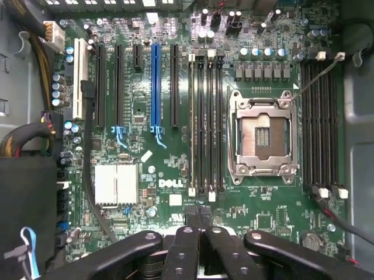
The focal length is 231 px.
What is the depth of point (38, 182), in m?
0.200
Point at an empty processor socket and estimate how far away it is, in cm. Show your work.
Position in the image: (262, 137)
Edge pixels: (262, 98), (263, 176)
Span in pixels = √((263 - 262)² + (176 - 98)²) = 78 px
True span ≈ 8.4 cm
Depth = focal length × true span / span in pixels = 231 × 8.4 / 78 = 24.9 cm
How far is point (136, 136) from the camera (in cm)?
25.3
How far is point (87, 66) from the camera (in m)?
0.255
